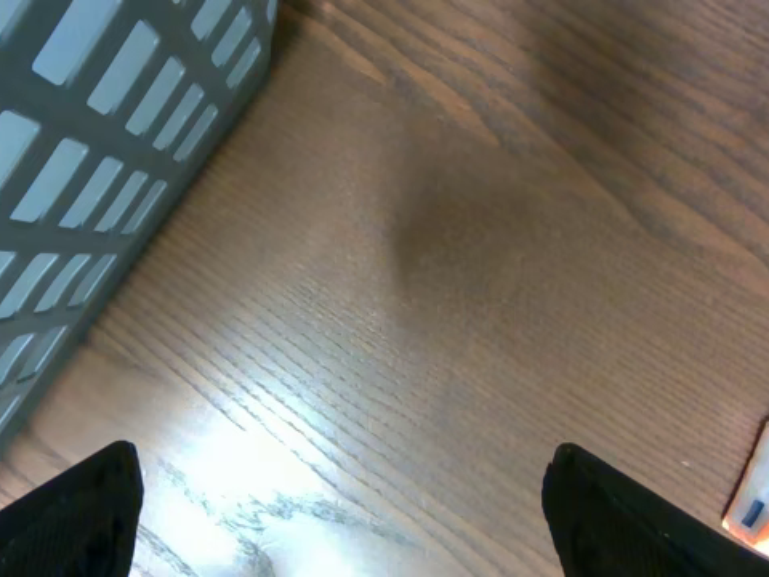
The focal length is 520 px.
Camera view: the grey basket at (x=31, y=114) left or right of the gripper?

left

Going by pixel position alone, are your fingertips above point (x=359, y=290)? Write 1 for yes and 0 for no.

0

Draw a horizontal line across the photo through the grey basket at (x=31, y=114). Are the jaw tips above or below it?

below

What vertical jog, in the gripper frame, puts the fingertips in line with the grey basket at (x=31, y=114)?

up by 56 mm

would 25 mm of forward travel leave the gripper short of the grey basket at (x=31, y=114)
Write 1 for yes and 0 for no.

1

